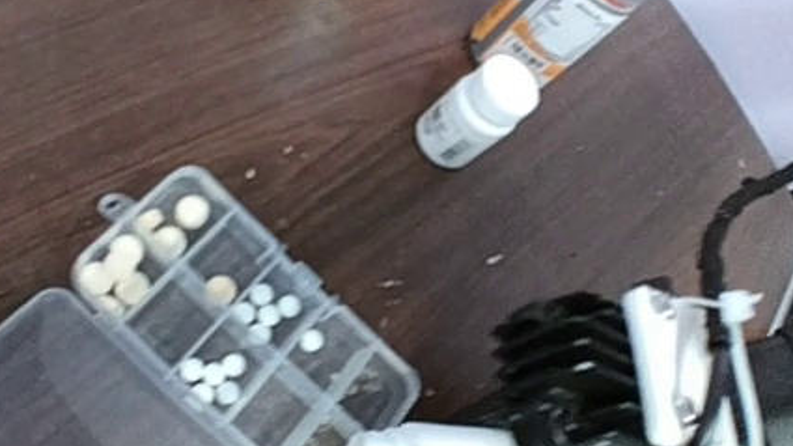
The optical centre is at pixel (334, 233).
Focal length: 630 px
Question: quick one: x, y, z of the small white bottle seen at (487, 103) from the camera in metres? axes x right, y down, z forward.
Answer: (0.066, -0.056, 0.263)

